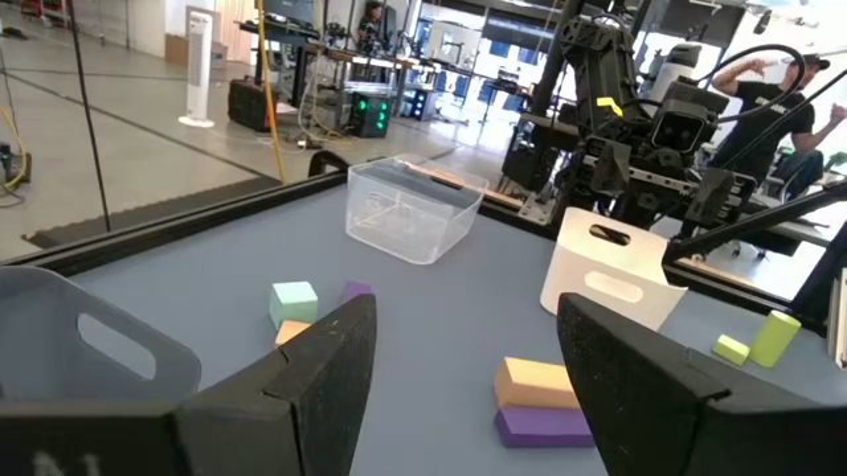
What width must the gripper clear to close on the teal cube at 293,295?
1.5 inches.

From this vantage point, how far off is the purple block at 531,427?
11.7 inches.

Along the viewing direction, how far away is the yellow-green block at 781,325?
18.6 inches.

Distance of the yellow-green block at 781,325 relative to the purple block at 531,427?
14.6 inches.

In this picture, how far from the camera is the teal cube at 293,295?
13.7 inches.

